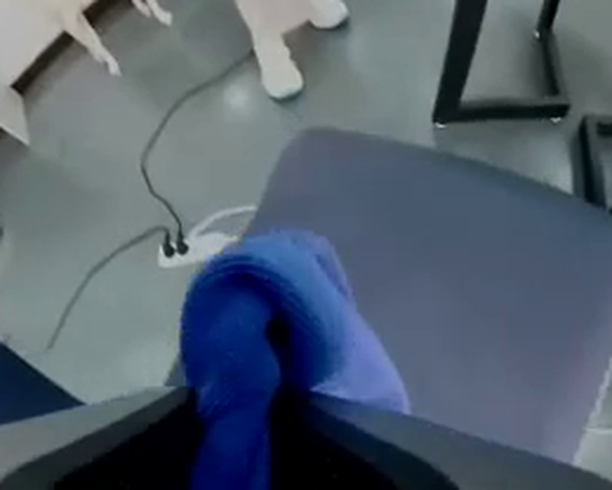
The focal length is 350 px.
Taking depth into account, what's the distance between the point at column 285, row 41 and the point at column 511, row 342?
~1170 millimeters
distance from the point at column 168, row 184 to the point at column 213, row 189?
~177 millimeters
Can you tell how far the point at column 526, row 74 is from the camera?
~833 millimeters
